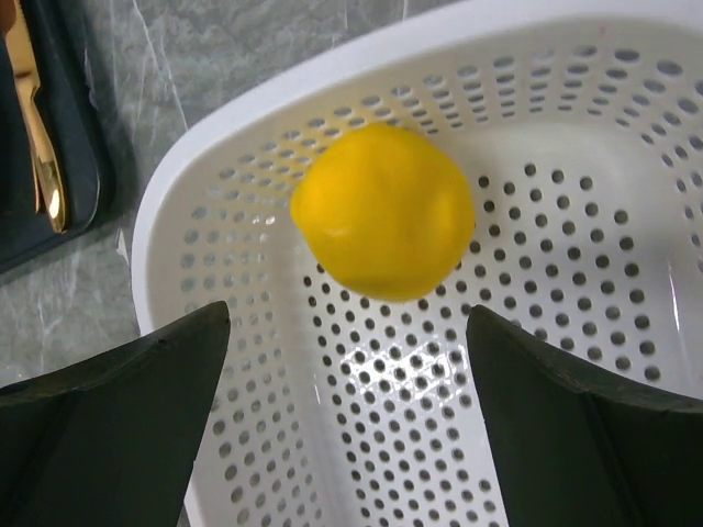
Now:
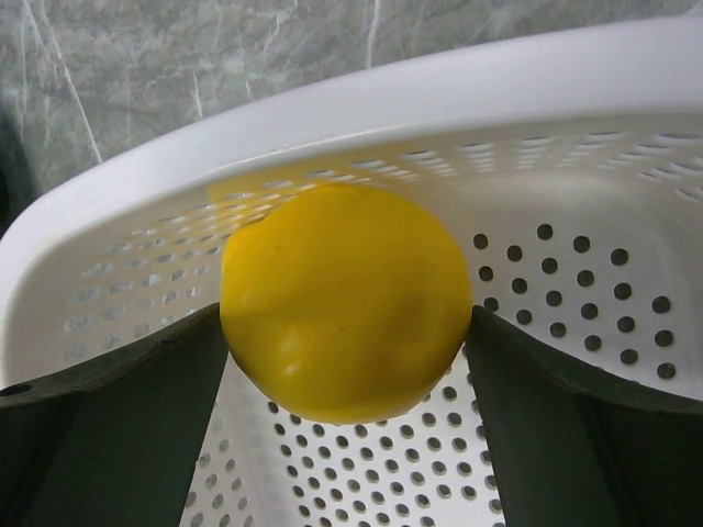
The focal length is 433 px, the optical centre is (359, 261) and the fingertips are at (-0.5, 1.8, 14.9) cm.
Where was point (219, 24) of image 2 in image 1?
[290, 45]
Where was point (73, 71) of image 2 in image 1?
[178, 87]
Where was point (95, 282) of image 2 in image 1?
[208, 205]
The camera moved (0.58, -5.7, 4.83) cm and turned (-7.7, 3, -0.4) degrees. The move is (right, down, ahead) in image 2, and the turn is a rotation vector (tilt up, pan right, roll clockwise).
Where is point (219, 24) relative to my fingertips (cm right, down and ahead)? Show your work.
In image 1: (290, 45)
Lens distortion: small
Corrected for the turn = (290, 45) rotated by (7.7, -3, 0.4) degrees = (262, -37)
Disparity in y = -37 - 24 = -61 px
Pixels from centre = -37 - 261 = -298 px
Depth = (focal length · move down - pixels from centre · move ahead) / disparity = (433 · (-5.7) - (-298) · 4.83) / (-61) = (-2468.1 - (-1439.34)) / (-61) = -1028.76 / (-61) = 16.9 cm
Right of the camera ≈ -5.6 cm
Down from the camera ≈ -9.4 cm
Offset = (right, down, depth) - fingertips = (-5.6, -9.4, 16.9) - (-0.5, 1.8, 14.9) = (-5.1, -11.2, 2.0) cm
If I closed now, would that point be between the fingertips? no
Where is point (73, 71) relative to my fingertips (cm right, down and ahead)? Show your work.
In image 1: (178, 87)
Lens distortion: small
Corrected for the turn = (178, 87) rotated by (7.7, -3, 0.4) degrees = (139, 8)
Disparity in x = 139 - 73 = 66 px
Pixels from centre = 139 - 359 = -220 px
Depth = (focal length · move right - pixels from centre · move ahead) / disparity = (433 · 0.58 - (-220) · 4.83) / 66 = (251.14 - (-1062.6)) / 66 = 1313.74 / 66 = 19.9 cm
Right of the camera ≈ -13.4 cm
Down from the camera ≈ -8.8 cm
Offset = (right, down, depth) - fingertips = (-13.4, -8.8, 19.9) - (-0.5, 1.8, 14.9) = (-12.9, -10.6, 5.0) cm
If I closed now, would that point be between the fingertips? no
